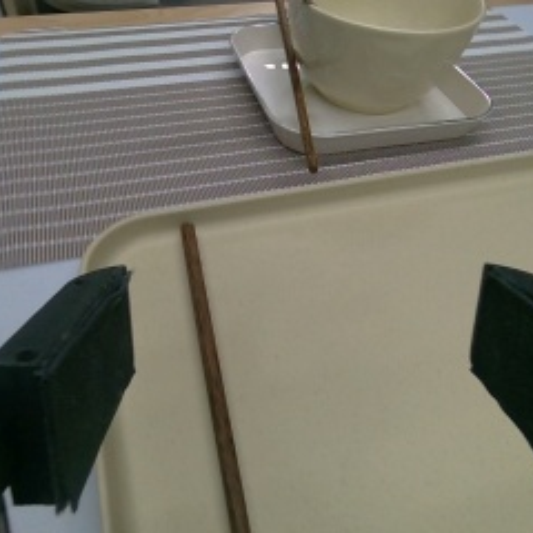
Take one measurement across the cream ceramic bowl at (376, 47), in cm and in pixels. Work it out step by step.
Physical span ≈ 9.2 cm
Edge pixels: (300, 56), (458, 56)
Span in pixels = 458 − 300 = 158 px
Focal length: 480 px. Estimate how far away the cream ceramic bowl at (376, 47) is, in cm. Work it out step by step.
Depth = focal length × physical span ÷ span in pixels = 480 × 9.2 ÷ 158 = 27.9 cm
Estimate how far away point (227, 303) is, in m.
0.211
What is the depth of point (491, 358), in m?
0.094
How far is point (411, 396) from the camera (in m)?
0.187
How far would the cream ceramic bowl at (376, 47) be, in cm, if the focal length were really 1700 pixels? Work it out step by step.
Depth = focal length × physical span ÷ span in pixels = 1700 × 9.2 ÷ 158 = 99.0 cm
